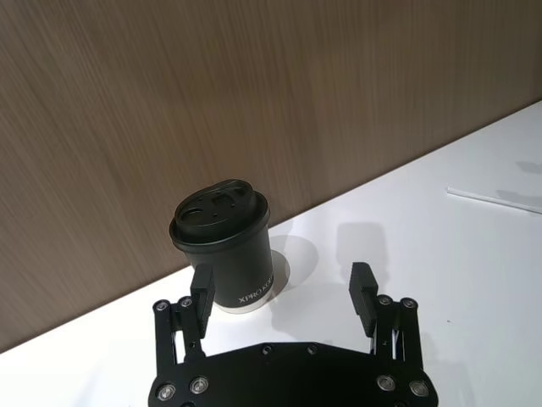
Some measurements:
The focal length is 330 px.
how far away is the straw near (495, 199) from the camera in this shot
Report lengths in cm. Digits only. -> 38.1
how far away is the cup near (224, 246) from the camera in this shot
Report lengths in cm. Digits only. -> 26.1
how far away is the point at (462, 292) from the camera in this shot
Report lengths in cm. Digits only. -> 28.3
